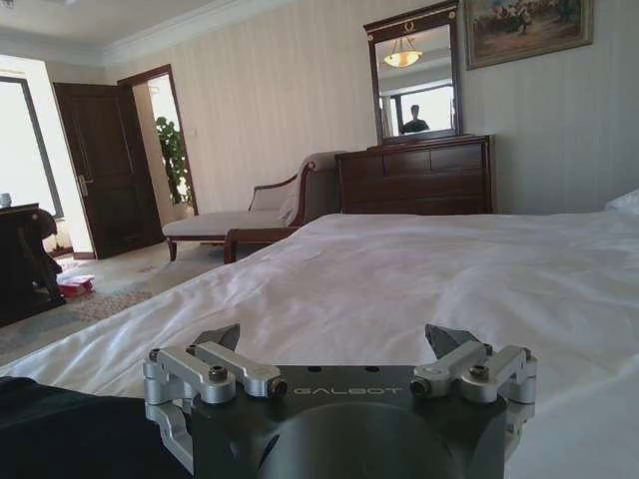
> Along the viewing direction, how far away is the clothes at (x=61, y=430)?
0.41 meters
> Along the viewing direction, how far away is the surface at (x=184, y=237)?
3.90 meters
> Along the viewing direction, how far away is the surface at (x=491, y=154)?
2.74 meters
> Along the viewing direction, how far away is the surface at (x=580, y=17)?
2.59 meters
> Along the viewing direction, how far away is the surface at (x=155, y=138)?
5.12 meters
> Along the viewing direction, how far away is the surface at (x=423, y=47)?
3.04 meters
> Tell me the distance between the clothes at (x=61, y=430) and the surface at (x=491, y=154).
2.89 meters
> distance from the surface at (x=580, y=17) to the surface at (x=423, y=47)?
1.03 meters
